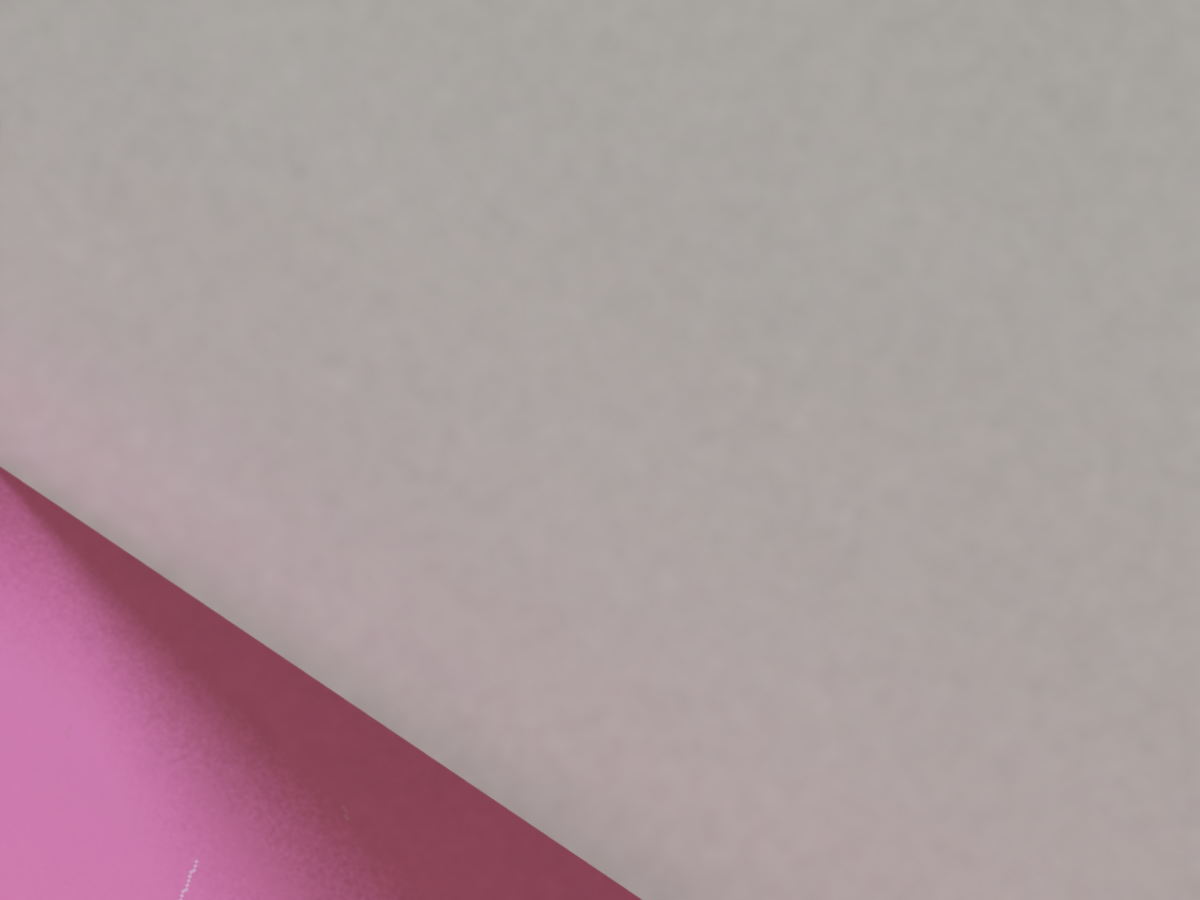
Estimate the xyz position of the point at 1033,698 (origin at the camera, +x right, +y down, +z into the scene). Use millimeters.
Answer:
(44, 25, 294)

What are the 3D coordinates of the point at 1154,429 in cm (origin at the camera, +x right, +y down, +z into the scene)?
(4.8, -0.2, 24.9)

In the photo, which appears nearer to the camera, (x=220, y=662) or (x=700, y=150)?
(x=700, y=150)

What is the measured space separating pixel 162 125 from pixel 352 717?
0.116 metres

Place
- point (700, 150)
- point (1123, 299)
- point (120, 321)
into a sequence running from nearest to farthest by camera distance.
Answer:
point (1123, 299) → point (700, 150) → point (120, 321)

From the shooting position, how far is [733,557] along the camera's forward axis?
1.023 ft

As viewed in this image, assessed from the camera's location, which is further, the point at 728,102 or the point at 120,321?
the point at 120,321

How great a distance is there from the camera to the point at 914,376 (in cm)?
26.6

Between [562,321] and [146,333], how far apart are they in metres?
0.086

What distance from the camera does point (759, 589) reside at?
31.3 cm

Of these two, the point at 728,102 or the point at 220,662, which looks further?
the point at 220,662

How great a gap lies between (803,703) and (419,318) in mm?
61

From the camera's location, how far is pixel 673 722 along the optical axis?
35.1cm

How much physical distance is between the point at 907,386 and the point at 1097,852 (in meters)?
0.068

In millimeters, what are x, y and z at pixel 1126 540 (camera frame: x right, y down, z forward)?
(48, 8, 263)

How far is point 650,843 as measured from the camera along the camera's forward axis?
0.382m

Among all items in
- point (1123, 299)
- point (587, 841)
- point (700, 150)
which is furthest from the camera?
point (587, 841)

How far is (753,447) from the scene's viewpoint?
0.293m

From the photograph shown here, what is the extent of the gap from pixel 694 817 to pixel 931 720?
6.4cm

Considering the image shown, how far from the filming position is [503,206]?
290 mm

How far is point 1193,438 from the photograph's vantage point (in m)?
0.246

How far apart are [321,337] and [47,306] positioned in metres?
0.059

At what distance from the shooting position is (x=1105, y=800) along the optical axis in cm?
29.9
